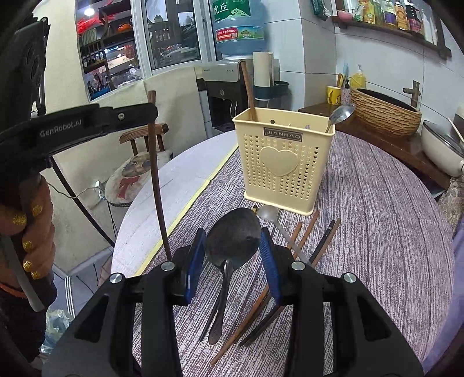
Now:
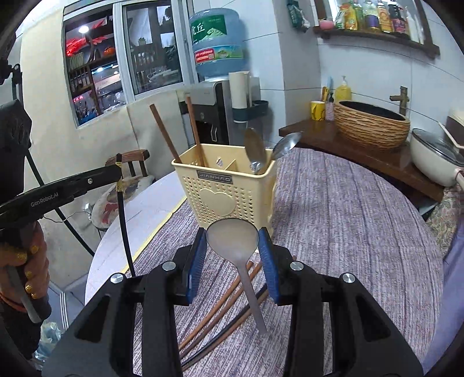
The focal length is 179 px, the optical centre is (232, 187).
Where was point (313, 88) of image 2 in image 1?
[329, 74]
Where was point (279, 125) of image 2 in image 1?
[298, 106]
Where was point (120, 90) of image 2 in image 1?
[135, 66]
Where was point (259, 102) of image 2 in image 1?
[279, 83]
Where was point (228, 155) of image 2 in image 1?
[283, 119]
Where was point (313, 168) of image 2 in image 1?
[339, 146]
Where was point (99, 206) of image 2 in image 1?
[113, 181]
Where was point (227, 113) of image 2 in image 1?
[249, 91]
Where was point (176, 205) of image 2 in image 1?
[212, 173]
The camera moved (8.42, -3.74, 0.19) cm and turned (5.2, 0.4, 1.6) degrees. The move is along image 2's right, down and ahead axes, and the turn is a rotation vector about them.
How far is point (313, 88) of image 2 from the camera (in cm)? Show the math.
In image 1: (329, 74)
Lens distortion: too large to triangulate
Estimated depth ≈ 84.3 cm
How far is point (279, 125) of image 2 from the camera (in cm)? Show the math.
In image 1: (298, 106)
Lens distortion: too large to triangulate
Estimated depth ≈ 85.9 cm
